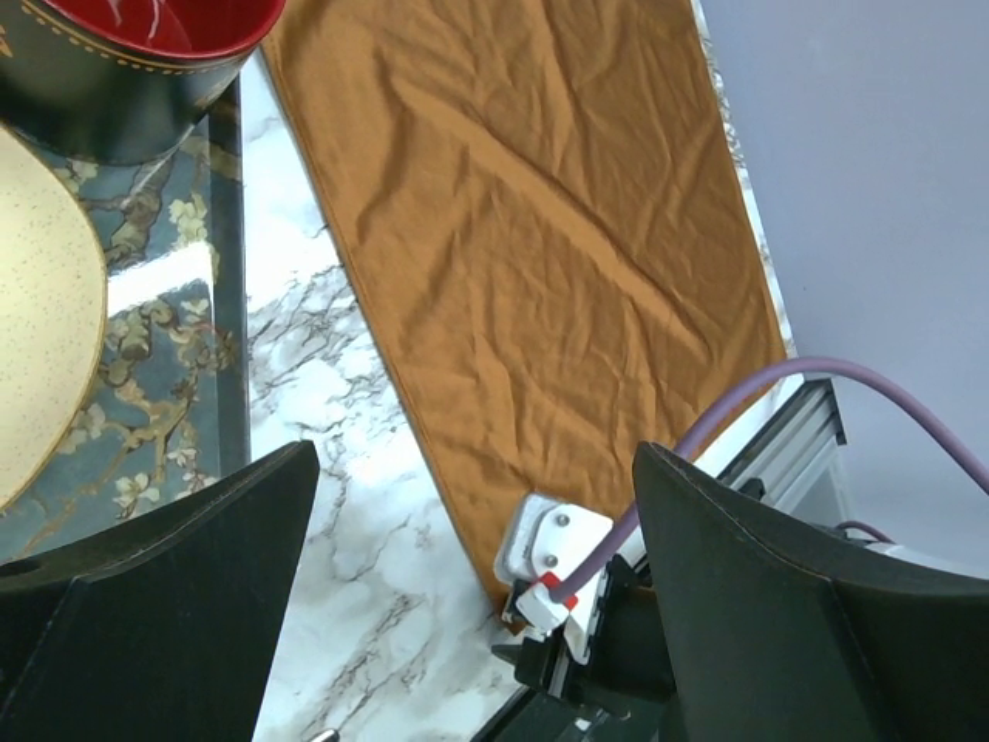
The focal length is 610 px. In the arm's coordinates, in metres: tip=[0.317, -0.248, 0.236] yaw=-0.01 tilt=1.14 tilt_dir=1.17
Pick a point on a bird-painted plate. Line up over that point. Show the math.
Bird-painted plate: at (53, 269)
Where the gripper would land: (226, 454)
Error right in the image ≈ -0.082 m
Error up in the image ≈ 0.078 m
Image right, in the arm's axes = (cos(yaw), sin(yaw)) = (cos(-0.01), sin(-0.01)) = (1.000, -0.010)
Image up, in the arm's axes = (-sin(yaw), cos(yaw)) = (0.010, 1.000)
Move = error right × image right + error up × image up = -0.082 × (1.000, -0.010) + 0.078 × (0.010, 1.000) = (-0.081, 0.079) m
Target = tip + move = (0.317, -0.248) + (-0.081, 0.079) = (0.236, -0.169) m
Length of the move = √((-0.081)² + 0.079²) = 0.113 m
Lined up already (within 0.02 m)? 0.113 ≥ 0.02, so no
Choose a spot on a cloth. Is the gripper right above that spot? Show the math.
Cloth: at (519, 161)
Where the gripper would land: (226, 454)
Error right in the image ≈ 0.199 m
Error up in the image ≈ 0.221 m
Image right, in the arm's axes = (cos(yaw), sin(yaw)) = (cos(-0.01), sin(-0.01)) = (1.000, -0.010)
Image up, in the arm's axes = (-sin(yaw), cos(yaw)) = (0.010, 1.000)
Move = error right × image right + error up × image up = 0.199 × (1.000, -0.010) + 0.221 × (0.010, 1.000) = (0.201, 0.219) m
Target = tip + move = (0.317, -0.248) + (0.201, 0.219) = (0.518, -0.029) m
Length of the move = √(0.201² + 0.219²) = 0.297 m
Lined up (within 0.02 m)? 0.297 ≥ 0.02, so no
